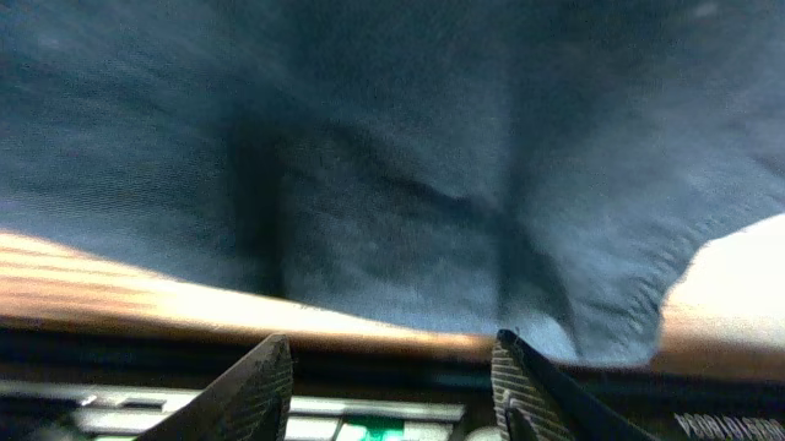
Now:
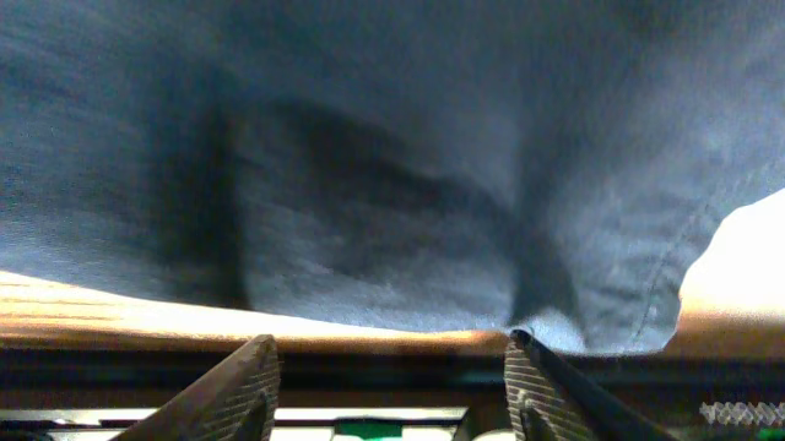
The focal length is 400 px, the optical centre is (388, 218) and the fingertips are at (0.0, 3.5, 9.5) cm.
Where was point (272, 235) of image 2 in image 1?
[316, 238]
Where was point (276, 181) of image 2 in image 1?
[324, 192]
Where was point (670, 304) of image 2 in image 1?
[653, 321]
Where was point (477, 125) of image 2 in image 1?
[493, 154]
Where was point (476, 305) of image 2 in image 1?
[484, 310]
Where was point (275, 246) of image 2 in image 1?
[318, 248]
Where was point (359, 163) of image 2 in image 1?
[393, 180]
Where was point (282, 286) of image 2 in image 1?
[321, 284]
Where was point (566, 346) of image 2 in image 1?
[559, 354]
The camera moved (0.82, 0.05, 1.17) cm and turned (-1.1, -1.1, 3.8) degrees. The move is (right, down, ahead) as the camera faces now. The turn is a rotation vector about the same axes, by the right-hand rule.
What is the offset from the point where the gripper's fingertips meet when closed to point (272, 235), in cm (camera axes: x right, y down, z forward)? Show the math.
Same point in image 1: (316, 238)
Lens distortion: small
Without the rotation = (316, 238) rotated by (1.1, 1.1, -3.8) degrees = (325, 235)
Parallax in x = 325 - 272 = 53 px
Pixels from centre = 325 - 388 = -63 px
Depth = (focal length · move right - pixels from centre · move ahead) / parallax = (400 · 0.82 - (-63) · 1.17) / 53 = (328 - (-73.71)) / 53 = 401.71 / 53 = 7.6 cm
Right of the camera = (x - centre x) · depth / focal length = (272 - 388) · 7.6 / 400 = -2.2 cm
Down from the camera = (y - centre y) · depth / focal length = (235 - 218) · 7.6 / 400 = 0.3 cm
Offset = (right, down, depth) - fingertips = (-2.2, 0.3, 7.6) - (0.0, 3.5, 9.5) = (-2.2, -3.2, -1.9) cm
Between the fingers? no
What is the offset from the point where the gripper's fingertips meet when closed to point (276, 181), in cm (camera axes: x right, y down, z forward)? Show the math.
Same point in image 1: (324, 192)
Lens distortion: small
Without the rotation = (324, 192) rotated by (1.1, 1.1, -3.8) degrees = (330, 188)
Parallax in x = 330 - 276 = 54 px
Pixels from centre = 330 - 388 = -58 px
Depth = (focal length · move right - pixels from centre · move ahead) / parallax = (400 · 0.82 - (-58) · 1.17) / 54 = (328 - (-67.86)) / 54 = 395.86 / 54 = 7.3 cm
Right of the camera = (x - centre x) · depth / focal length = (276 - 388) · 7.3 / 400 = -2.0 cm
Down from the camera = (y - centre y) · depth / focal length = (181 - 218) · 7.3 / 400 = -0.7 cm
Offset = (right, down, depth) - fingertips = (-2.0, -0.7, 7.3) - (0.0, 3.5, 9.5) = (-2.0, -4.2, -2.2) cm
Between the fingers? no
